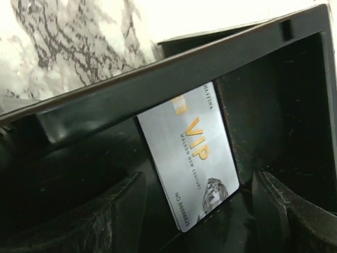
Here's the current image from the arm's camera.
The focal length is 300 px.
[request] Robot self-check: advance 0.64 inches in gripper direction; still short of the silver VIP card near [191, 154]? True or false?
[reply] True.
